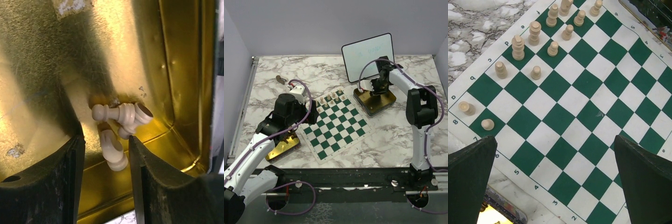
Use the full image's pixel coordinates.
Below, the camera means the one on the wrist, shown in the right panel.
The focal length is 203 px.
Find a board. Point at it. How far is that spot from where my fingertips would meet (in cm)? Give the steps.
Where the fingertips would meet: pixel (554, 140), depth ≈ 14.9 cm
Board: pixel (588, 94), depth ≈ 32.4 cm
Forward = object depth - fingertip depth = 32.4 - 14.9 = 17.5 cm
Right of the fingertips ≈ 4.6 cm
Down from the fingertips ≈ -5.1 cm
Total distance = √(forward² + right² + down²) = √(17.5² + 4.6² + (-5.1)²) = 18.8 cm
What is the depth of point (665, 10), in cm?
31.5
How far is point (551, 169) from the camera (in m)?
0.299
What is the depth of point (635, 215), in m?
0.107
